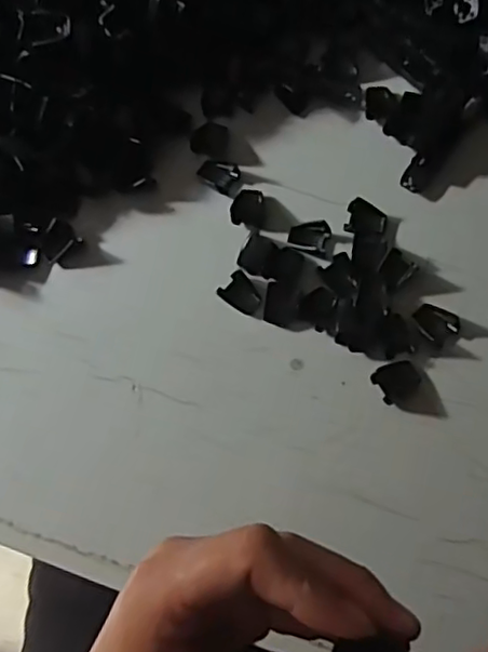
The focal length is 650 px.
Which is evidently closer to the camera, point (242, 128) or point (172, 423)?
point (172, 423)

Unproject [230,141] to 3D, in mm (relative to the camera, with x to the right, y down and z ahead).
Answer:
(-8, -115, 399)

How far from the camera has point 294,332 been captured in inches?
14.21

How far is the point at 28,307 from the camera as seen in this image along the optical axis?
1.260 ft

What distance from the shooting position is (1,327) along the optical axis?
0.383 m

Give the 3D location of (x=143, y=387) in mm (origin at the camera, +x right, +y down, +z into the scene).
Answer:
(-55, 33, 363)

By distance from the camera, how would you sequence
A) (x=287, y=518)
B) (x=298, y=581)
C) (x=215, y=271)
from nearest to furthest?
(x=298, y=581) → (x=287, y=518) → (x=215, y=271)

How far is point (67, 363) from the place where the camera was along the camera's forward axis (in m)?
0.375

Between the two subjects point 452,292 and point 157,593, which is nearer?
point 157,593

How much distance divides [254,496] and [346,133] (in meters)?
0.220

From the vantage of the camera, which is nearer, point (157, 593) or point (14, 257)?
point (157, 593)

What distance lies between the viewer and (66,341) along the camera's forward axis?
37.8 cm

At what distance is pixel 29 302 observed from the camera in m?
0.384

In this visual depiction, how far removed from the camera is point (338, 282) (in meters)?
0.362

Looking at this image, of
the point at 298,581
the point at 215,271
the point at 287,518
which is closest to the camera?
the point at 298,581

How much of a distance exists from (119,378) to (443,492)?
7.21 inches

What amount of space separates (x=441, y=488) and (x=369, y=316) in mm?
96

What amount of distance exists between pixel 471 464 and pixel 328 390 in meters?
0.082

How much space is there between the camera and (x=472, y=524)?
329mm

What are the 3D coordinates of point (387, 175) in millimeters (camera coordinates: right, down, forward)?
(85, -89, 380)

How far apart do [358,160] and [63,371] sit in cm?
21.2

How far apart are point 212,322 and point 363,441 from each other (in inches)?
4.10

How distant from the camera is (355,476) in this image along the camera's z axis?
1.113ft
